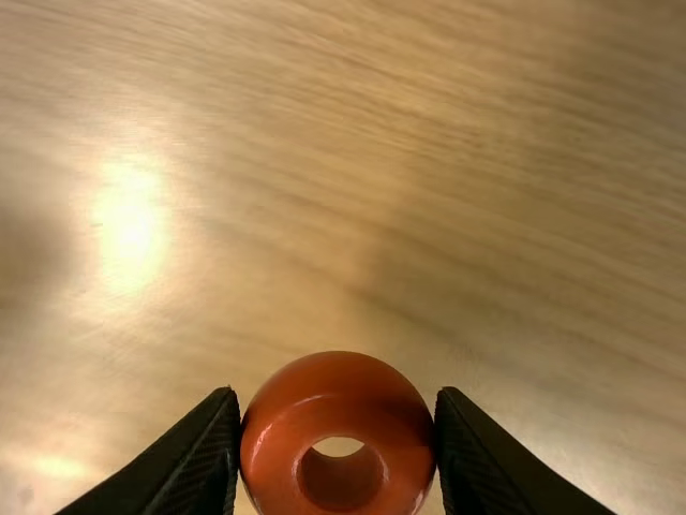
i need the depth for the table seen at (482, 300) around 15.0 cm
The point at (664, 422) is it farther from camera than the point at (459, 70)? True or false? true
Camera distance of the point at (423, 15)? around 12.5 cm
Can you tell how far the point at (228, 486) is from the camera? around 8.5 cm
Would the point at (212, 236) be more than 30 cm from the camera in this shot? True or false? false
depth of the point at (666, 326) around 15.2 cm
